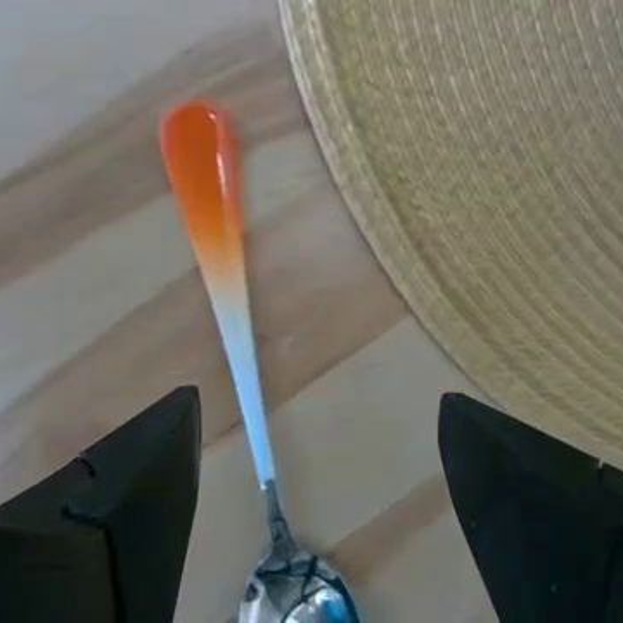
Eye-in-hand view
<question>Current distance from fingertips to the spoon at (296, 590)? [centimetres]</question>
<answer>8.3 cm.</answer>
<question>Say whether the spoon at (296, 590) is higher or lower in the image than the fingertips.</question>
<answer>Lower.</answer>
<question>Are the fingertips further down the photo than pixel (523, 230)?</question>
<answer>Yes.</answer>
